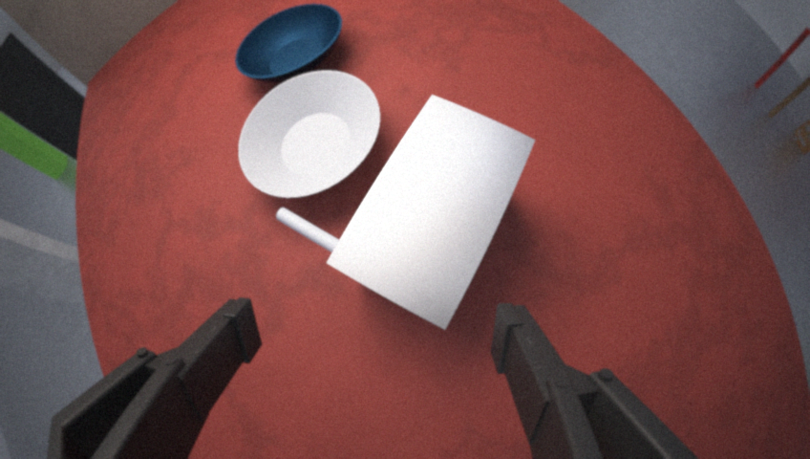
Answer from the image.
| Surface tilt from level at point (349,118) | 41 degrees |
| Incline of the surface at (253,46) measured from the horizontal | 58 degrees |
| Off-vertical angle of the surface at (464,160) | 90 degrees |
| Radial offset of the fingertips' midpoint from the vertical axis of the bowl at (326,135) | 16.8 cm |
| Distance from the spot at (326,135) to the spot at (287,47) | 15.8 cm |
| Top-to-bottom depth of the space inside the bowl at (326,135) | 2.6 cm |
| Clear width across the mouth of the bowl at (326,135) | 12.3 cm |
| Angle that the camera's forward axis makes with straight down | 17 degrees |
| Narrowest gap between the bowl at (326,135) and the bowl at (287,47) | 1.0 cm |
